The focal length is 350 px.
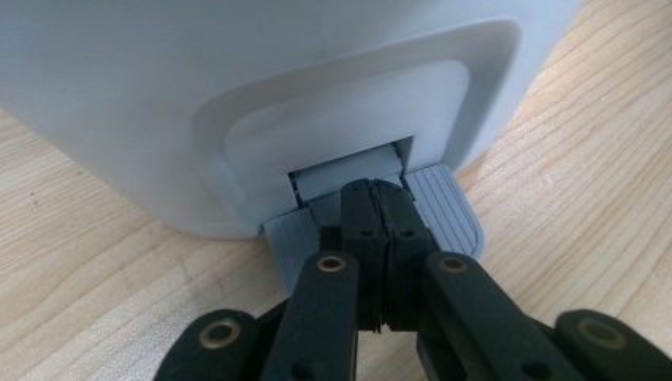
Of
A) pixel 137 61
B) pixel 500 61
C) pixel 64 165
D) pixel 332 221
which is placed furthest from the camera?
pixel 64 165

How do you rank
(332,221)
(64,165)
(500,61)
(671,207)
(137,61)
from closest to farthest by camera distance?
(137,61) → (500,61) → (332,221) → (671,207) → (64,165)

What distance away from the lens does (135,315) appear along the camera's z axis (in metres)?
0.117

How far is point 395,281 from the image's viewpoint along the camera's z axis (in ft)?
0.250

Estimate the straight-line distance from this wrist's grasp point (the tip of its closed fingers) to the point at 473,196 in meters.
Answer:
0.046

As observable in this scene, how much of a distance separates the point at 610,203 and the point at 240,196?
0.133 meters

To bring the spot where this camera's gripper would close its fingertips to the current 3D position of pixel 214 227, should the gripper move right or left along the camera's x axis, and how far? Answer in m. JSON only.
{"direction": "left", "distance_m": 0.050}

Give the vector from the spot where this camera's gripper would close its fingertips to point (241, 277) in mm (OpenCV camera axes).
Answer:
(-43, 23, 8)

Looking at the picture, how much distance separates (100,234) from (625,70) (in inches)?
9.40

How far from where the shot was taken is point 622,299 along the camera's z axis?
4.36 inches

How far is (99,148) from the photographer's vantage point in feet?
0.237

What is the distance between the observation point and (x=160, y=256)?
126 mm

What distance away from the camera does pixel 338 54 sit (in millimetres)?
63

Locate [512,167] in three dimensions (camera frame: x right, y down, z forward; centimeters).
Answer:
(7.0, -0.9, 13.7)

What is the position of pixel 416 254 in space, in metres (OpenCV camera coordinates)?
(0.017, 0.014, 0.075)

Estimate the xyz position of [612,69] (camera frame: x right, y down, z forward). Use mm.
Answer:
(129, -57, 160)

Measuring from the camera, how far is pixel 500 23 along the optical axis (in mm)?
67

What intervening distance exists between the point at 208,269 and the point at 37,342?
0.193 feet

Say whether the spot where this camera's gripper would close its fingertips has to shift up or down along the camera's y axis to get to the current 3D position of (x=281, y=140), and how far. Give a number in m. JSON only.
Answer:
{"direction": "up", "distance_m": 0.020}

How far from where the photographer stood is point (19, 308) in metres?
0.120

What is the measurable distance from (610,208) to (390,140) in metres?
0.091

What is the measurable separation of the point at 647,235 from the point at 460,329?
11.2 cm

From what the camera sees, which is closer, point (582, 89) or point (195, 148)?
point (195, 148)

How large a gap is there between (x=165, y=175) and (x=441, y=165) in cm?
8.3

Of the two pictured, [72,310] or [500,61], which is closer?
[500,61]

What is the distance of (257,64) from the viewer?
0.198ft

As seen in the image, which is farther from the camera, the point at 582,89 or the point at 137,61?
the point at 582,89
